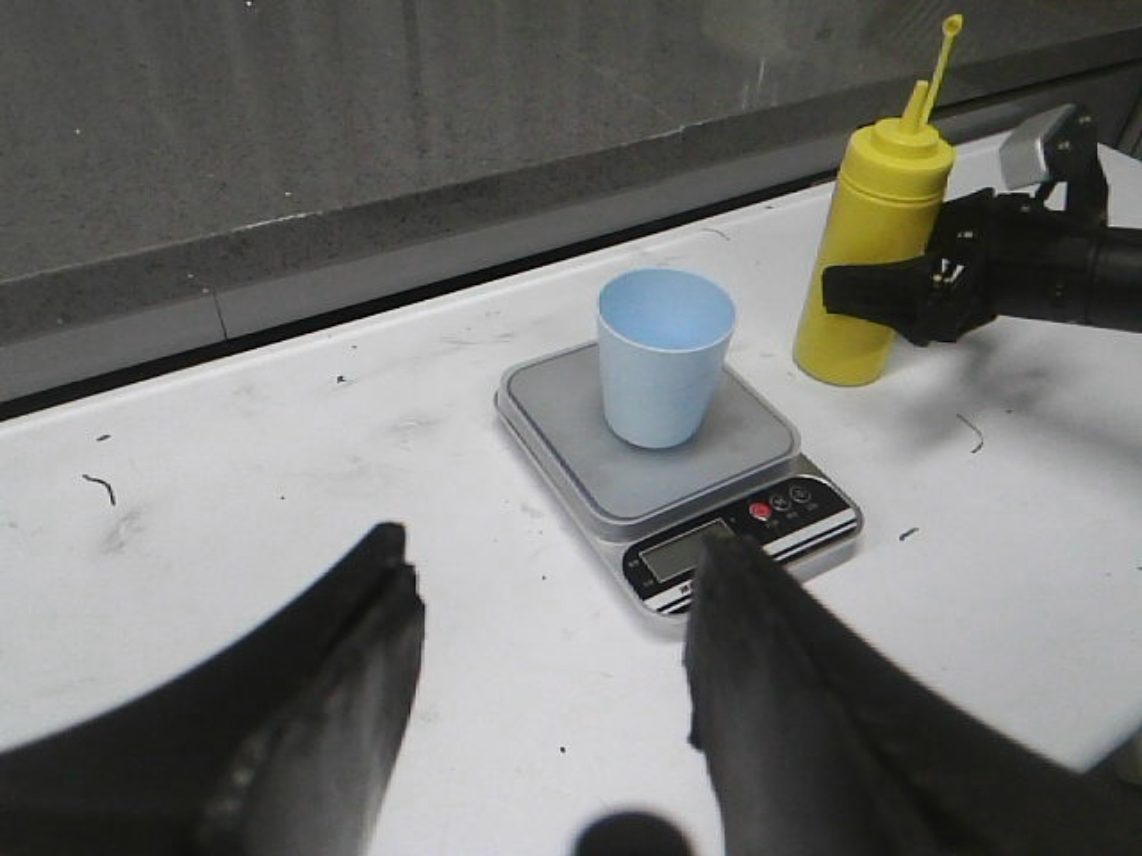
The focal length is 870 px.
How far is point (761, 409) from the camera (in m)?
0.53
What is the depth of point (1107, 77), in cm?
97.0
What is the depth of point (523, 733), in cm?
41.0
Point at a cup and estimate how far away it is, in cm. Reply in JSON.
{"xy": [664, 320], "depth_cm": 50.7}
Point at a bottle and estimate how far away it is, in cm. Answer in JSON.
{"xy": [898, 161], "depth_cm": 50.5}
